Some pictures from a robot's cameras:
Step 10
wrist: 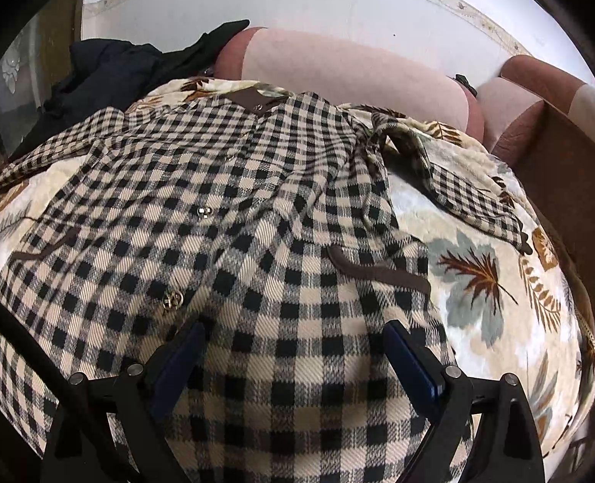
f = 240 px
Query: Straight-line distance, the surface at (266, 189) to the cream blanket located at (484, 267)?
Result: The cream blanket located at (484, 267) lies at a distance from the surface at (266, 189) of about 26.3 centimeters.
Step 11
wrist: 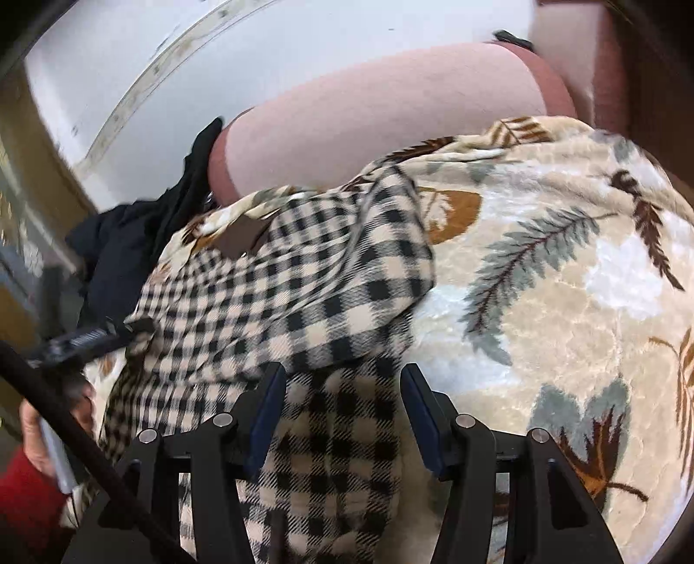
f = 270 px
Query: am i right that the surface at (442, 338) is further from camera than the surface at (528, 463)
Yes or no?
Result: yes
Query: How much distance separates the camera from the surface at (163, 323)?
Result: Measured from the camera, the surface at (163, 323) is 32.4 centimeters away.
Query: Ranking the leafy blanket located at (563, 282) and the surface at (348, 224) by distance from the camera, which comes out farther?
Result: Given the leafy blanket located at (563, 282) and the surface at (348, 224), the farther one from the lens is the surface at (348, 224).
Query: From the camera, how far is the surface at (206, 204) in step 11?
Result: From where the picture was taken, the surface at (206, 204) in step 11 is about 57.3 centimeters away.
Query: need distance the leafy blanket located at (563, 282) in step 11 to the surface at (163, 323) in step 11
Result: The 3D distance between the leafy blanket located at (563, 282) in step 11 and the surface at (163, 323) in step 11 comes to 47.1 centimeters.
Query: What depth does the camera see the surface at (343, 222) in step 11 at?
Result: The z-distance from the camera to the surface at (343, 222) in step 11 is 30.4 centimeters.
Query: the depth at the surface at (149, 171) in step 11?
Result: The camera sees the surface at (149, 171) in step 11 at a depth of 77.8 centimeters.
